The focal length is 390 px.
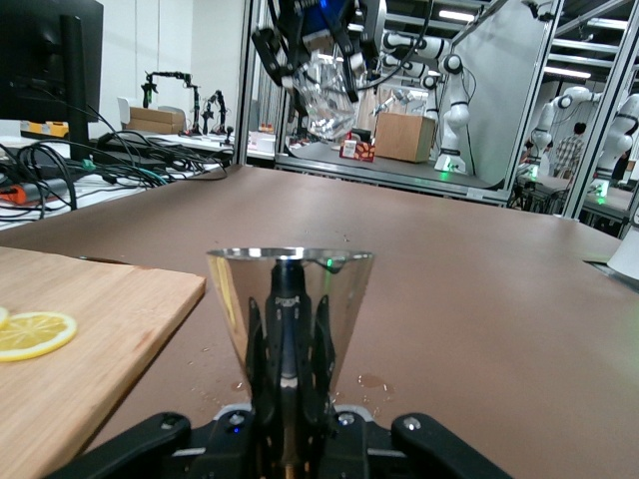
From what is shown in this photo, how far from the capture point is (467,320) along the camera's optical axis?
440mm

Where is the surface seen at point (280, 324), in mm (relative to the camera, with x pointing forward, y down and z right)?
(99, 21, -11)

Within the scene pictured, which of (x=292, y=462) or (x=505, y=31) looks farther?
(x=505, y=31)

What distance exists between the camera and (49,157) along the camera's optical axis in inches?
27.68

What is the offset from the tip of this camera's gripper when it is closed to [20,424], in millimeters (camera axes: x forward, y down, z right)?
(36, 32, -147)

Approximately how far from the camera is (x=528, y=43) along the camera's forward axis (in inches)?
76.07

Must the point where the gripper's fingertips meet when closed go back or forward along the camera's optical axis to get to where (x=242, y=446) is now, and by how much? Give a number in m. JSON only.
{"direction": "back", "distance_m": 0.062}

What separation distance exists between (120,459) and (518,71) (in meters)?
2.384

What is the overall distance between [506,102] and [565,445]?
221.6cm

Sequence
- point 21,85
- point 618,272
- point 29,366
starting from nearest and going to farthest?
point 29,366
point 618,272
point 21,85

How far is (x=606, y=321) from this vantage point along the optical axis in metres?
0.494

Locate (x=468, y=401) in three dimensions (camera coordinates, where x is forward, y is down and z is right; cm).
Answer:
(30.0, 12.3, 11.4)

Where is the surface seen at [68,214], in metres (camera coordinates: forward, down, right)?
(0.587, -0.045, -0.390)

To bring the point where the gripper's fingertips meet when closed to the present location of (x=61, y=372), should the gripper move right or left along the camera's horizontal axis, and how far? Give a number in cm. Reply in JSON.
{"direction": "left", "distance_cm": 15.4}

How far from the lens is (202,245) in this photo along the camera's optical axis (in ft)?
1.786

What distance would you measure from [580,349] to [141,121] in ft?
8.165

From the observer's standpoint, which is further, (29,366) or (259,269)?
(29,366)

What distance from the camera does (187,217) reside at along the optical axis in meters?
0.670

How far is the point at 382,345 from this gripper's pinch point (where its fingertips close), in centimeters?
21.0

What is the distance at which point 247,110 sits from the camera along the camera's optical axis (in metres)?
1.308

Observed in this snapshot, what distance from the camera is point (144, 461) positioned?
4.00 inches

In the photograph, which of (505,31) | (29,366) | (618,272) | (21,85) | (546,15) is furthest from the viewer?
(505,31)

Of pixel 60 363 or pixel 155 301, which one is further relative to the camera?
pixel 155 301

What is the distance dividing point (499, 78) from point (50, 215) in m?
2.404

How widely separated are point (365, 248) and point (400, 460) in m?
0.541

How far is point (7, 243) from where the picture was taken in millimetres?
450

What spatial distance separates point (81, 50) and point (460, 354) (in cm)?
97.7
